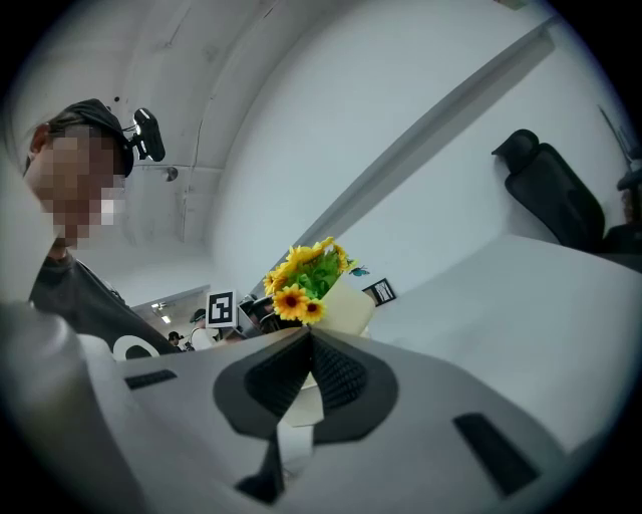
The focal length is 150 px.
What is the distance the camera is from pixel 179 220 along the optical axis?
1.948 m

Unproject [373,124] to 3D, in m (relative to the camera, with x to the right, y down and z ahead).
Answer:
(0.305, -0.714, 0.643)

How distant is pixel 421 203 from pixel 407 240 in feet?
0.751

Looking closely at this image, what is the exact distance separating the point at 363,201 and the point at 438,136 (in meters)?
0.605

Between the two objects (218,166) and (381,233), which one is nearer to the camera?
(381,233)

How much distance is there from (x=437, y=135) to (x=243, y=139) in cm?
174.1

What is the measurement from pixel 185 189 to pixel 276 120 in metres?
1.458

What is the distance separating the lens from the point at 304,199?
1.014 metres

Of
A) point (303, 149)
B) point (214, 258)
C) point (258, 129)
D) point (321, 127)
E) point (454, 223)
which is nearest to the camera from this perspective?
point (454, 223)

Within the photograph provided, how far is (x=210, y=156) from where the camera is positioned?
1375 mm

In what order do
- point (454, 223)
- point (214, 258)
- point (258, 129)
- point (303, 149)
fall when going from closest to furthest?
point (454, 223)
point (303, 149)
point (258, 129)
point (214, 258)

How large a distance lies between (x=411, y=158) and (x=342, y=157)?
0.405 m

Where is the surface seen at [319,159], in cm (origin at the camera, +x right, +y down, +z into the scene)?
(1.3, -62.8, 88.1)

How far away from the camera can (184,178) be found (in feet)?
4.525

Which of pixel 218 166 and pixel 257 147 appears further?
pixel 218 166

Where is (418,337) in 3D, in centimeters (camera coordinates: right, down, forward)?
(69.0, 55.6, 84.8)

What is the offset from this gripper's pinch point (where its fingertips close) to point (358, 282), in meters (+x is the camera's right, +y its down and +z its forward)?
(0.303, 0.136, 0.954)

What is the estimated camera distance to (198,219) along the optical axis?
2.075 meters

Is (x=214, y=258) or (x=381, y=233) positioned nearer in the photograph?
(x=381, y=233)

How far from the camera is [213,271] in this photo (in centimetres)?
238.4

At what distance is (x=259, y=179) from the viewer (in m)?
1.249

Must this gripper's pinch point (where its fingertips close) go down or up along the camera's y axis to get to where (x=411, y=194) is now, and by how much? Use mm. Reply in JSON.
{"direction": "up", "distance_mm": 409}

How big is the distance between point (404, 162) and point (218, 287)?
293.6 centimetres

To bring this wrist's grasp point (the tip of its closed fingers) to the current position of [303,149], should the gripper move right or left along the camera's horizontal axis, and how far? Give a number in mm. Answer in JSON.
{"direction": "left", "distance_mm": 92}

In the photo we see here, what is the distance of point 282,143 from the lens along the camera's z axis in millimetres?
1020

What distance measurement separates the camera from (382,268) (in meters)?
0.938

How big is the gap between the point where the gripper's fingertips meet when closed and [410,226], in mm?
909
